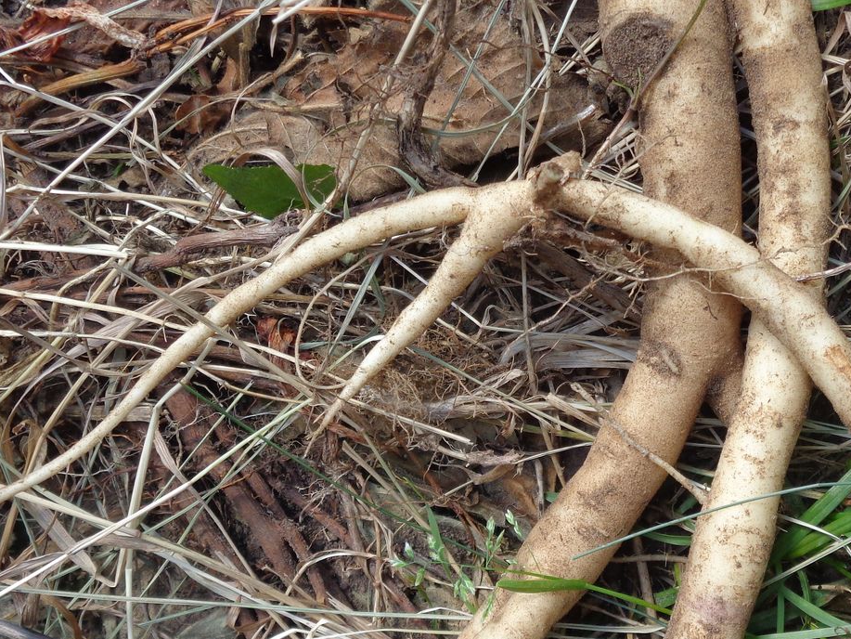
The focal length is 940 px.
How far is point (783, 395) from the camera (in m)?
0.19
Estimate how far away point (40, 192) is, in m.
0.23
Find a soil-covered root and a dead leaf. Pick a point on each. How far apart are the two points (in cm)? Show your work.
Soil-covered root: pixel (679, 306), depth ≈ 20.0 cm
Dead leaf: pixel (375, 98), depth ≈ 21.9 cm
Gap in the image plane ≈ 8.3 cm
Depth gap = 21.9 - 20.0 = 1.9 cm
Distance = √(gap in the image plane² + depth gap²) = √(8.3² + 1.9²) = 8.5 cm
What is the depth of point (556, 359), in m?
0.22
